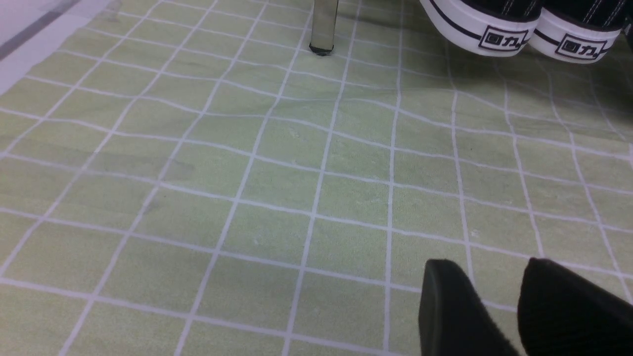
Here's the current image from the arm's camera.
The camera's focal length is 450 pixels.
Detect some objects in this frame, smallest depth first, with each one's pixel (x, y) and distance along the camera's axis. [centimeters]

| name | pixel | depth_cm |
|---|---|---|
| black and white shoe | [494, 28] | 31.7 |
| black and white shoe | [580, 31] | 32.3 |
| metal furniture leg | [325, 13] | 39.6 |

